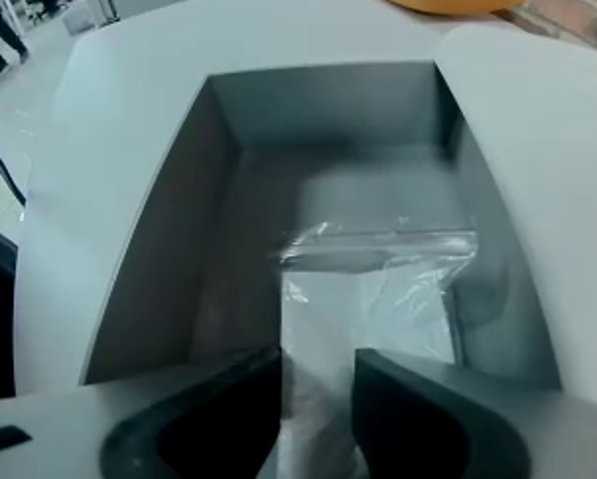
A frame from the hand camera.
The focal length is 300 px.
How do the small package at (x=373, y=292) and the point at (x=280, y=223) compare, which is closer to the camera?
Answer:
The small package at (x=373, y=292)
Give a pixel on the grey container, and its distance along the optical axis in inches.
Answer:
(x=170, y=229), 4.6 in
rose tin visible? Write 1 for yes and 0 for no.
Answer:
0
